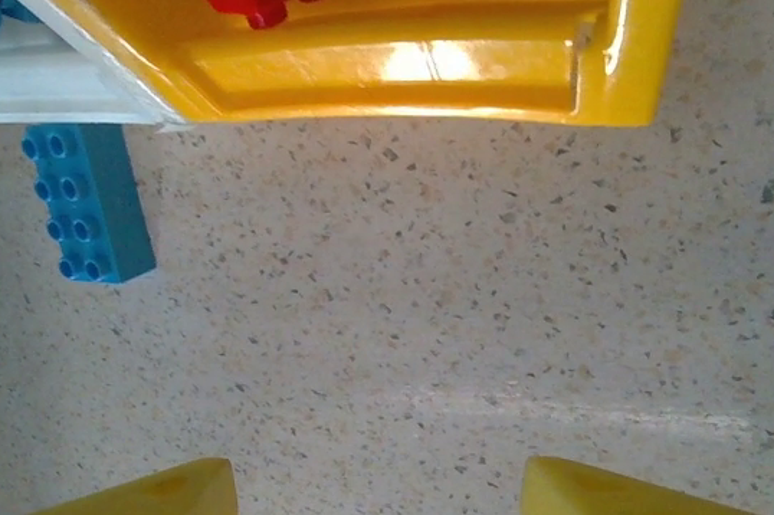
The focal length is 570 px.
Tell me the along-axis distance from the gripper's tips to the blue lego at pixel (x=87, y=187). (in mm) 133 millimetres
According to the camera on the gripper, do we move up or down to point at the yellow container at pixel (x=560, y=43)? Up
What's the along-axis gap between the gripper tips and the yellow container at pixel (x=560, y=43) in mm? 42 millimetres
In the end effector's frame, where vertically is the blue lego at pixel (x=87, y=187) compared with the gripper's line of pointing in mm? Up 10 millimetres
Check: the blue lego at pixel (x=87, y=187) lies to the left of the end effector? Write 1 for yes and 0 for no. 1
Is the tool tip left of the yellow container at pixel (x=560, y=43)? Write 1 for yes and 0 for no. 1
